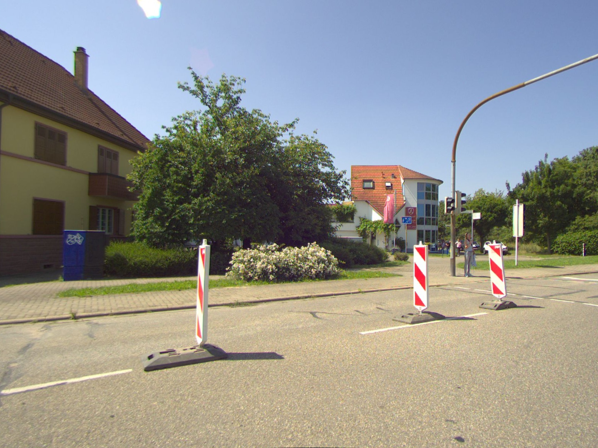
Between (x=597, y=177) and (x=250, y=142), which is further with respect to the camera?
(x=597, y=177)

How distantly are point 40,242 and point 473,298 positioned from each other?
17279 mm

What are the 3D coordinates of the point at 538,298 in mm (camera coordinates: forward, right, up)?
(7958, 5339, -1601)

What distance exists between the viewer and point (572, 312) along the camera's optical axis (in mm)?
6565

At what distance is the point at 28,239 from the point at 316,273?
1244cm

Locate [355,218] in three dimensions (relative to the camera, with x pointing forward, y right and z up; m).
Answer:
(41.98, 6.48, 0.63)

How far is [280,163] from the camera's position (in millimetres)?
17284

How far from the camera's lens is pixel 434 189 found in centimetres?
4270

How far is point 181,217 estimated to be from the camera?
47.4ft

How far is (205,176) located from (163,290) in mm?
7042

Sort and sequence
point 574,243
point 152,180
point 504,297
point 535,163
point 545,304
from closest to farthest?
1. point 545,304
2. point 504,297
3. point 152,180
4. point 574,243
5. point 535,163

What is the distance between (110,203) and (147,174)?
729 cm

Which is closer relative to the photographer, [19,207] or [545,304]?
[545,304]

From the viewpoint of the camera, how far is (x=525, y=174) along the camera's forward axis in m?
38.7

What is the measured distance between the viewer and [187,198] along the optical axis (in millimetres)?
14798

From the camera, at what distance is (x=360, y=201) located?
138 feet

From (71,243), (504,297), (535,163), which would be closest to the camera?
(504,297)

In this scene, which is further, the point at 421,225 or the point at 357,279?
the point at 421,225

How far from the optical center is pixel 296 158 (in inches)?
741

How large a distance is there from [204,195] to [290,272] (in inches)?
190

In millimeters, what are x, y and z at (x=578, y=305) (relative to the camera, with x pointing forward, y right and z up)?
(7155, 5621, -1581)

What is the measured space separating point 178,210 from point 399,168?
3416 centimetres

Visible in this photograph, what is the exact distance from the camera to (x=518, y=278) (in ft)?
40.3
